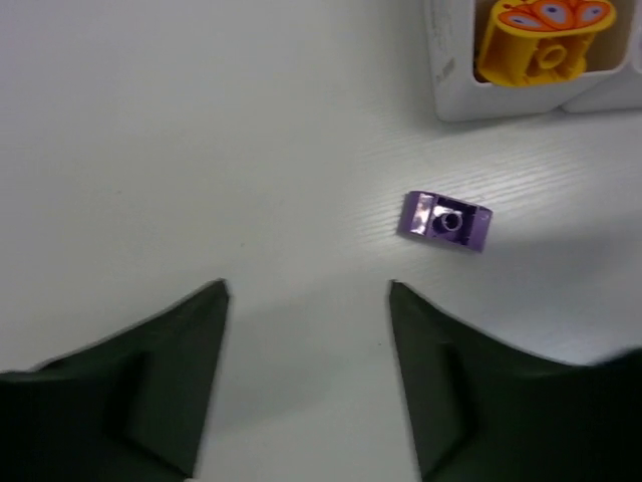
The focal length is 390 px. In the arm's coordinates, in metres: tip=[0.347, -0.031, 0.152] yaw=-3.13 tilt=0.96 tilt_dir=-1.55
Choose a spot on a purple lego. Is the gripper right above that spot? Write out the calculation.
Purple lego: at (431, 215)
Spot straight below the gripper: (318, 284)
Offset right in the picture ~ 0.082 m
Offset up in the picture ~ 0.048 m
Picture right, in the arm's axes = (cos(yaw), sin(yaw)) = (cos(-3.13), sin(-3.13)) = (-1.000, -0.012)
Picture up, in the arm's axes = (-sin(yaw), cos(yaw)) = (0.012, -1.000)
Move = offset right * picture right + offset up * picture up = 0.082 * (-1.000, -0.012) + 0.048 * (0.012, -1.000) = (-0.081, -0.049) m
Target = tip + move = (0.347, -0.031) + (-0.081, -0.049) = (0.266, -0.080) m
Length of the move = sqrt((-0.081)**2 + (-0.049)**2) = 0.095 m
Lined up (within 0.02 m)? 0.095 >= 0.02, so no
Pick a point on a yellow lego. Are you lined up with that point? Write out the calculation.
Yellow lego: at (538, 40)
Spot straight below the gripper: (318, 284)
Offset right in the picture ~ 0.118 m
Offset up in the picture ~ 0.126 m
Picture right, in the arm's axes = (cos(yaw), sin(yaw)) = (cos(-3.13), sin(-3.13)) = (-1.000, -0.012)
Picture up, in the arm's axes = (-sin(yaw), cos(yaw)) = (0.012, -1.000)
Move = offset right * picture right + offset up * picture up = 0.118 * (-1.000, -0.012) + 0.126 * (0.012, -1.000) = (-0.116, -0.127) m
Target = tip + move = (0.347, -0.031) + (-0.116, -0.127) = (0.231, -0.158) m
Length of the move = sqrt((-0.116)**2 + (-0.127)**2) = 0.172 m
Lined up (within 0.02 m)? 0.172 >= 0.02, so no
